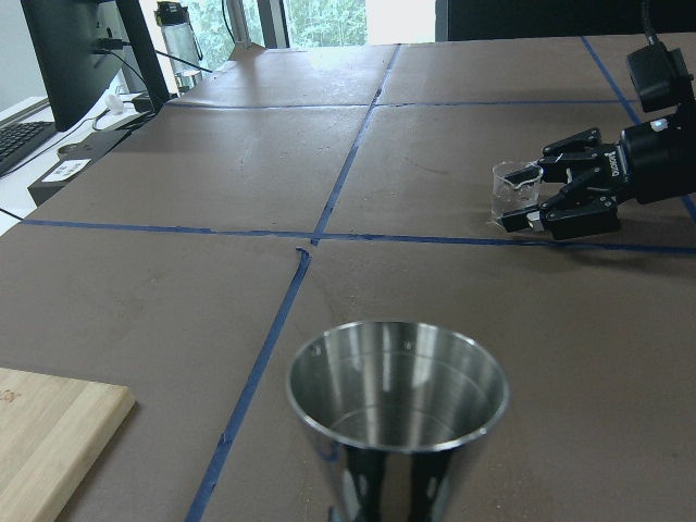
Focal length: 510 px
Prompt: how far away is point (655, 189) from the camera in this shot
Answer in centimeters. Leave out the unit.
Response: 45.5

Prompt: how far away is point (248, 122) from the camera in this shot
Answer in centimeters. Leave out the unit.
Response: 86.0

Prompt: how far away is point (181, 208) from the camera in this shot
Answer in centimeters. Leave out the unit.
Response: 64.2

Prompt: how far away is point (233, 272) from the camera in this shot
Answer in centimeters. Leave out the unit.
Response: 52.4

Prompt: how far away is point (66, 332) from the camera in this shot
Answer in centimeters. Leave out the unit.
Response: 47.2

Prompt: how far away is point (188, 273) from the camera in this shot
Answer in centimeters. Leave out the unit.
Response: 52.9

